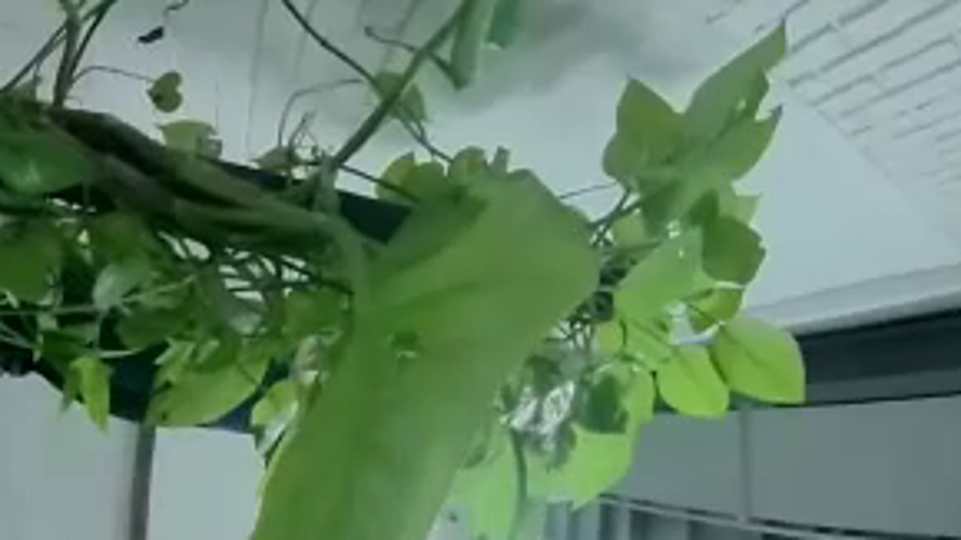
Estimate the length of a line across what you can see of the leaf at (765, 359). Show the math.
Physical span ≈ 12.2 cm
Endpoints: (714, 359), (800, 359)
Span in the image = 800 - 714 = 86 px
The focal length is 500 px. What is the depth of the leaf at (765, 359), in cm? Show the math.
Distance from the camera = focal length · physical span / span in the image = 500 · 12.2 / 86 = 70.9 cm
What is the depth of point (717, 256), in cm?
61.7
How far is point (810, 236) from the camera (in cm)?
122.3
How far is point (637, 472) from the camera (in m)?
3.053
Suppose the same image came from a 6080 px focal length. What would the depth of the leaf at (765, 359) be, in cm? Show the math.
Distance from the camera = focal length · physical span / span in the image = 6080 · 12.2 / 86 = 862.5 cm
